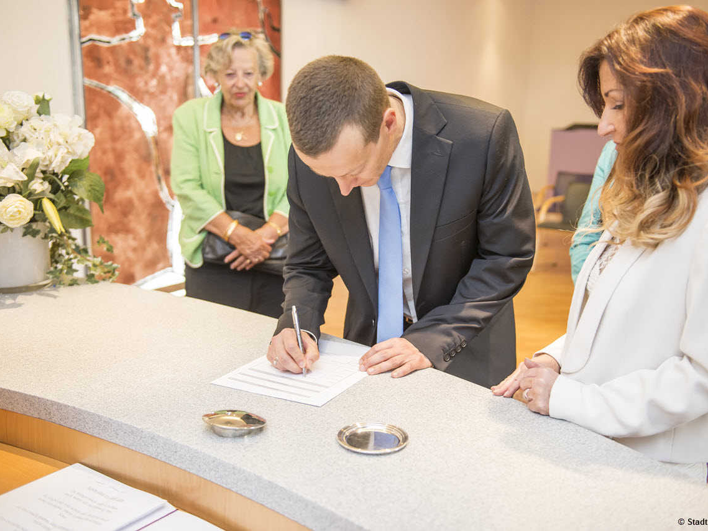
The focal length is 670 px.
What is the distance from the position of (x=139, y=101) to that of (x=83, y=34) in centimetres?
59

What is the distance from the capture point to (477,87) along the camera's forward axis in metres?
9.32

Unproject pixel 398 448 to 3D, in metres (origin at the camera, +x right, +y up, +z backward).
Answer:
(0.08, -0.32, -1.16)

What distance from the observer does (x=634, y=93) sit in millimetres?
1249

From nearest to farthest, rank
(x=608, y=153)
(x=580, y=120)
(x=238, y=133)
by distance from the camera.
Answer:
(x=608, y=153) < (x=238, y=133) < (x=580, y=120)

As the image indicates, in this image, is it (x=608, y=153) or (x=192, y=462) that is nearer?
(x=192, y=462)

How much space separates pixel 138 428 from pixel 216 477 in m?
0.20

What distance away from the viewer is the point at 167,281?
503 cm

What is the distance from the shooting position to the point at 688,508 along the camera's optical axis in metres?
1.01

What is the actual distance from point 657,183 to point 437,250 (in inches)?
29.1

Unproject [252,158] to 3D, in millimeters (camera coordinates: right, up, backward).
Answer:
(-486, 512, -3211)

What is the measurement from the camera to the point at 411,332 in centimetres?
176

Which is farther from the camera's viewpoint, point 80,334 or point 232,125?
point 232,125

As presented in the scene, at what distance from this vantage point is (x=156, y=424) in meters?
1.26

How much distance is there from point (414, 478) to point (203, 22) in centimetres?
458

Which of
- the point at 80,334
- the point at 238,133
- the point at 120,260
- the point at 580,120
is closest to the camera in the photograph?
the point at 80,334

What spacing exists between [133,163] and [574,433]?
4032 millimetres

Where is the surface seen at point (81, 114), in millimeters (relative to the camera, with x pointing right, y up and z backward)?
(-1719, 954, -4231)

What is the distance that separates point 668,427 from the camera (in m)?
1.22

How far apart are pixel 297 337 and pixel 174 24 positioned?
3.84 m

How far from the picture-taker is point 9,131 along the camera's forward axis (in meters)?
2.03

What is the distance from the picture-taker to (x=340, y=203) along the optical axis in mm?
1951

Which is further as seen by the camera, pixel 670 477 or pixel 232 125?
pixel 232 125
